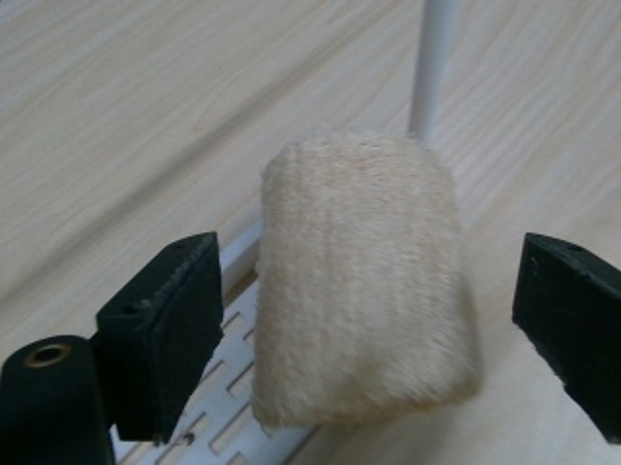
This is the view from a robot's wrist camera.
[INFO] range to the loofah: 9.7 cm
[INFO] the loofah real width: 5.1 cm
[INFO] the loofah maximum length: 7.3 cm
